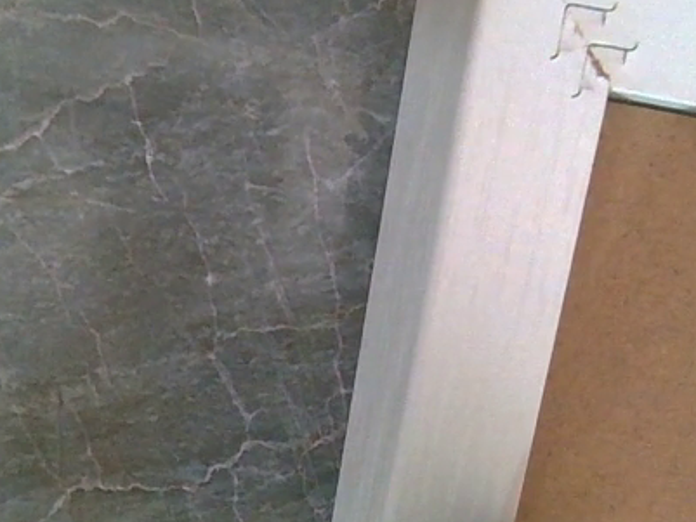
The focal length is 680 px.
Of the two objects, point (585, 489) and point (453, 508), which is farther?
point (585, 489)

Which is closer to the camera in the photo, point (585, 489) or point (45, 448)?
point (45, 448)

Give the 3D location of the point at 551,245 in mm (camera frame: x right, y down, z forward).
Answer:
(26, -2, 90)

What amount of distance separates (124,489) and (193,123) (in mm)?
57

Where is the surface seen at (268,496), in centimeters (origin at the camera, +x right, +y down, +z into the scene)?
(-1.3, 3.9, 10.9)

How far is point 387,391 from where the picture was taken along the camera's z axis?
0.096 metres

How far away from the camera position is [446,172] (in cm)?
8.6

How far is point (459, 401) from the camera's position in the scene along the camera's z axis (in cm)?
9.0

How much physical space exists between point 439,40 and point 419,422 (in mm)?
51

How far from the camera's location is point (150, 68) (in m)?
0.095

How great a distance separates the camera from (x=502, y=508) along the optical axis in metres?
0.094

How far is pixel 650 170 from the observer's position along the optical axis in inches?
4.39

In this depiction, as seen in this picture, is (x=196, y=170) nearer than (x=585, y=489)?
Yes

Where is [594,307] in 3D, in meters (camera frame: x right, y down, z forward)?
(0.041, 0.008, 0.115)

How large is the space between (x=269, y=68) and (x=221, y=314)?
0.120 feet

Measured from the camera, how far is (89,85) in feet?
0.306

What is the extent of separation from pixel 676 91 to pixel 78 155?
0.266 feet

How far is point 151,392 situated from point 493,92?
0.065 metres

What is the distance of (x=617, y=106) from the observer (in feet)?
0.354

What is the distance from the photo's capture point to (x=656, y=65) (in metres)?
0.092

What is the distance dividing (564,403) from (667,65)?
0.056 metres
